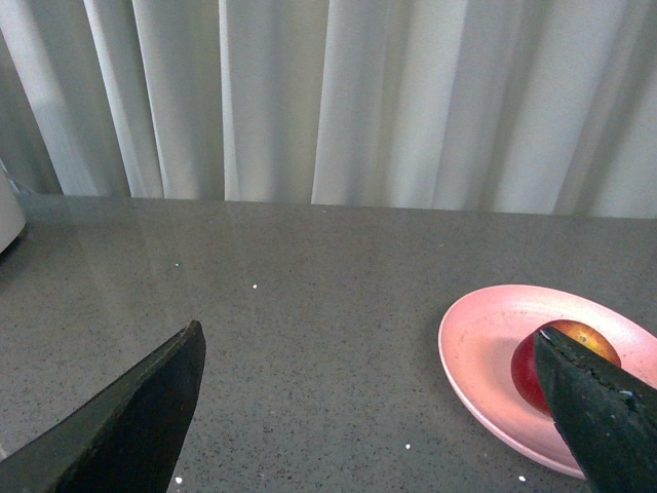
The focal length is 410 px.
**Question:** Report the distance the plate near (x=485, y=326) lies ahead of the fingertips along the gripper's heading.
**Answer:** Approximately 27.4cm

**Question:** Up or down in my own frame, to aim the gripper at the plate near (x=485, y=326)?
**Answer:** Down

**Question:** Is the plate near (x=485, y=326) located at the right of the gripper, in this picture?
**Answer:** Yes

